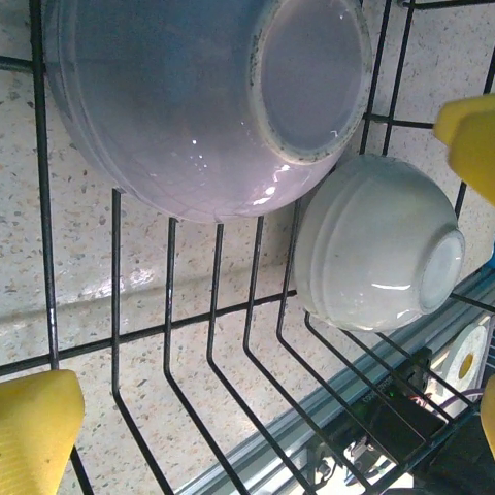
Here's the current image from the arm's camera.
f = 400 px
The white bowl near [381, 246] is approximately 10 centimeters in width.
